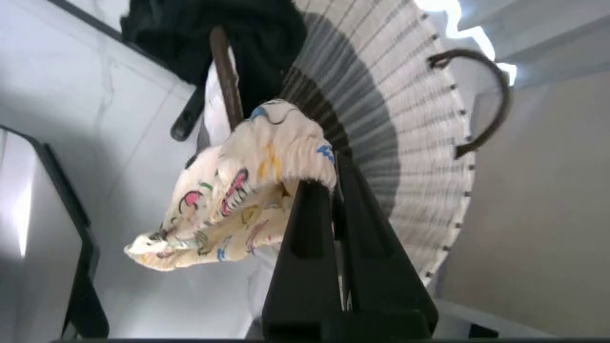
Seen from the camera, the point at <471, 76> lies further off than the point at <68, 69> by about 58.3cm.
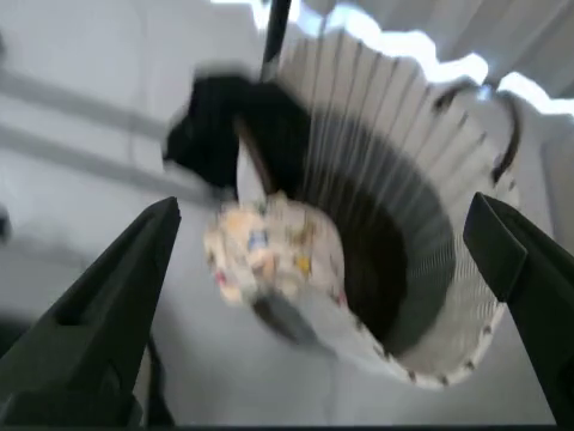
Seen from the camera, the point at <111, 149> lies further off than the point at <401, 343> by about 30.7cm.
